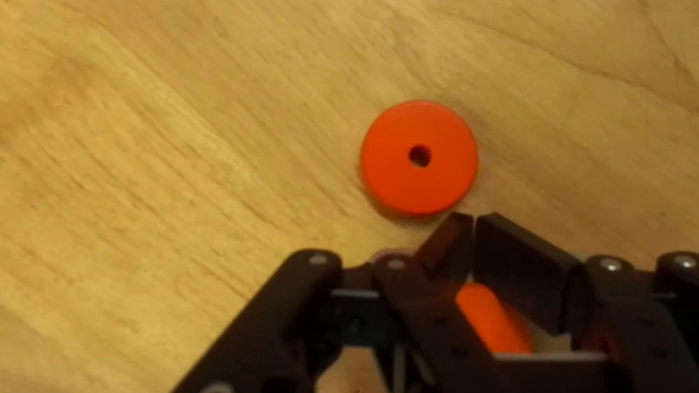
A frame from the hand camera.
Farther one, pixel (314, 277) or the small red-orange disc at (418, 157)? the small red-orange disc at (418, 157)
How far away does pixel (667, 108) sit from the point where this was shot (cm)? 16.7 centimetres
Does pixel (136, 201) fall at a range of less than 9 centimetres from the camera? no
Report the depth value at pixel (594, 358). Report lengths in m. 0.089 metres
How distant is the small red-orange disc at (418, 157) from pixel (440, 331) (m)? 0.078 metres
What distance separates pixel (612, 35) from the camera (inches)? 6.6 inches
